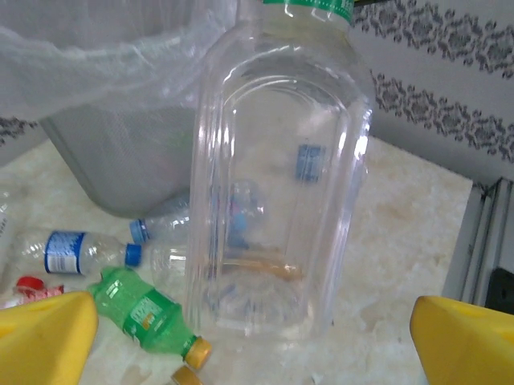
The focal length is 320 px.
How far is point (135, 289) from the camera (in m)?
0.369
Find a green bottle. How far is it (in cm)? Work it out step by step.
Position in the image: (147, 316)
Endpoints: (101, 281), (206, 360)
Span in pixels = sqrt((206 - 101)**2 + (360 - 281)**2) = 131 px
Physical span ~ 15.4 cm
Depth = focal length * physical span / span in pixels = 320 * 15.4 / 131 = 37.6 cm
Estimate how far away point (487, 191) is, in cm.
60.4
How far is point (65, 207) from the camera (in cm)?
49.8
